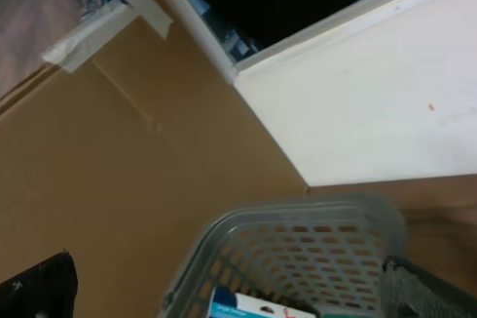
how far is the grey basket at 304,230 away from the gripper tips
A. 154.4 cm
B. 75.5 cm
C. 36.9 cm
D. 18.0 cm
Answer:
C.
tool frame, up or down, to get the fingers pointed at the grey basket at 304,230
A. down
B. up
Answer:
A.
